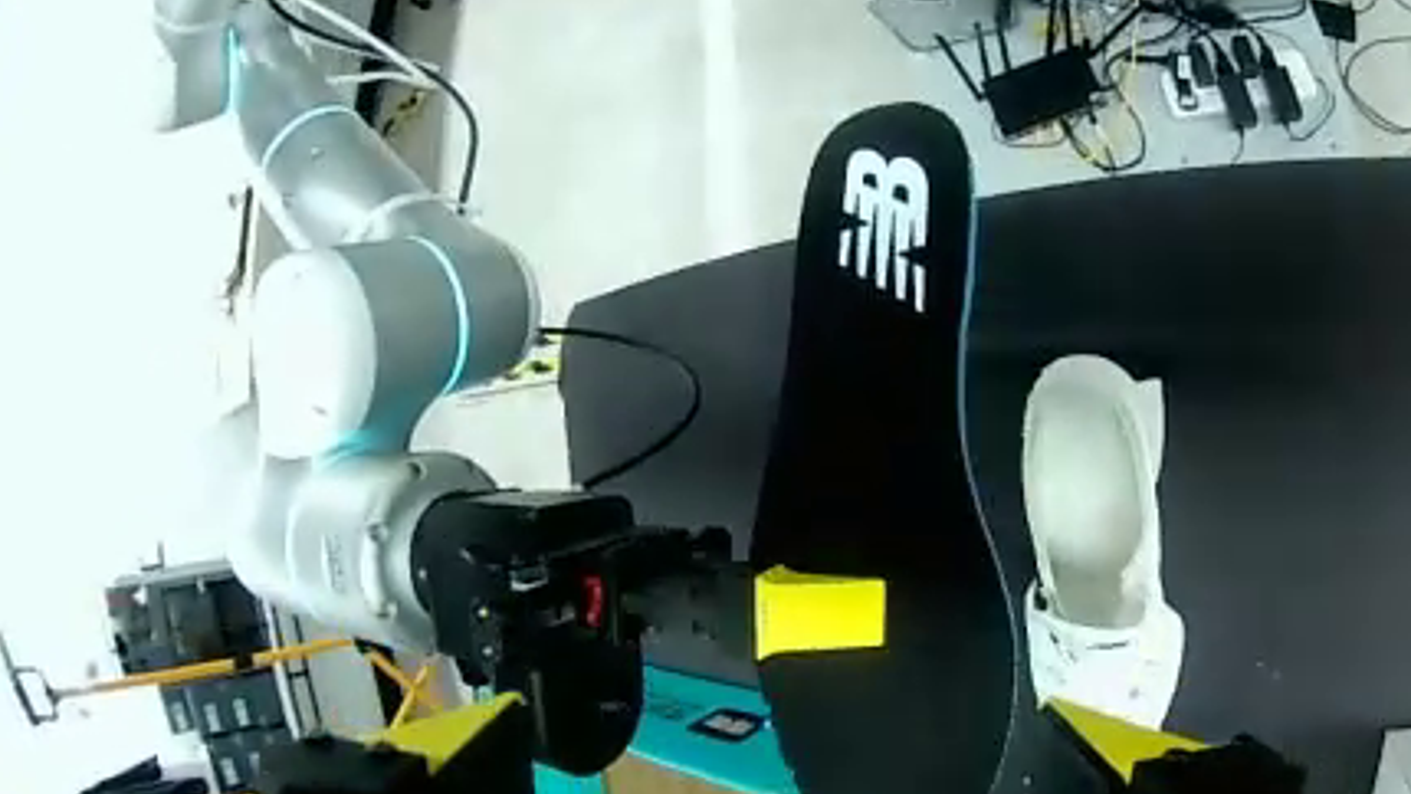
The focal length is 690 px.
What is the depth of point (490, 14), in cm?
214.1
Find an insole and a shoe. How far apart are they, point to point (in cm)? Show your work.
Insole: at (894, 730), depth ≈ 21.0 cm
Shoe: at (1104, 631), depth ≈ 30.7 cm
Offset across the image ≈ 12.2 cm
Depth offset = 30.7 − 21.0 = 9.7 cm
Total distance = √(offset across the image² + depth offset²) = √(12.2² + 9.7²) = 15.6 cm
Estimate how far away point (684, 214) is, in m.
1.632
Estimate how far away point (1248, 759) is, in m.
0.061
